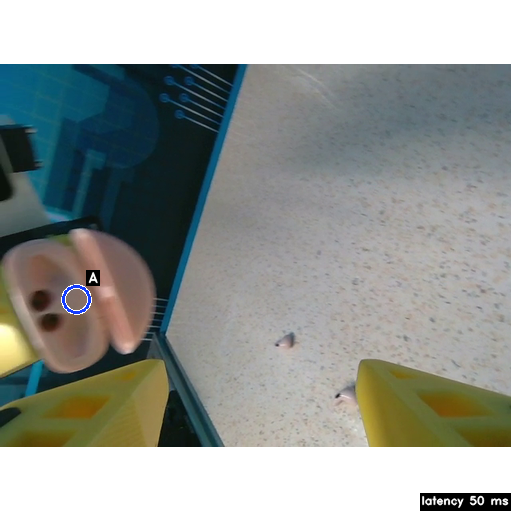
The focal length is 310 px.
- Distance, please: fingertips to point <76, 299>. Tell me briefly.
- Approximately 6.5 cm.
